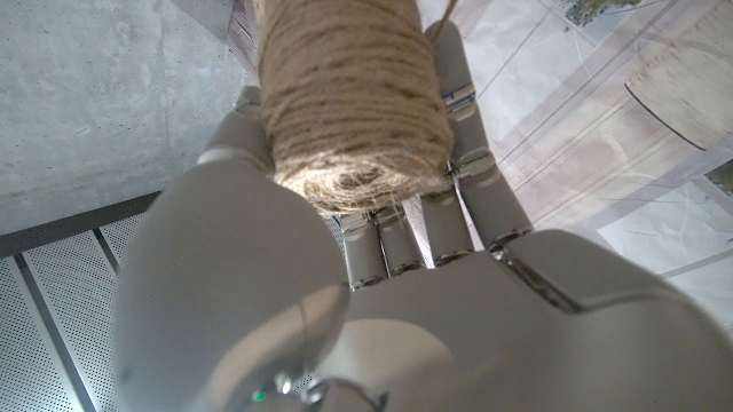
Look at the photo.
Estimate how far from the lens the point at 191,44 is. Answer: 33.4 inches
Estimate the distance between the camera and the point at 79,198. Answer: 38.1 inches
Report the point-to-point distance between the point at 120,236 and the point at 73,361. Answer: 16.5 inches
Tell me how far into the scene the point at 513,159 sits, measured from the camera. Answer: 17.0 inches
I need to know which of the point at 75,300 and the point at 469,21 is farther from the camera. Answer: The point at 75,300
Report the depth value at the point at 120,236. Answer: 40.2 inches
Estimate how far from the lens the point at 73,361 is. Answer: 30.5 inches
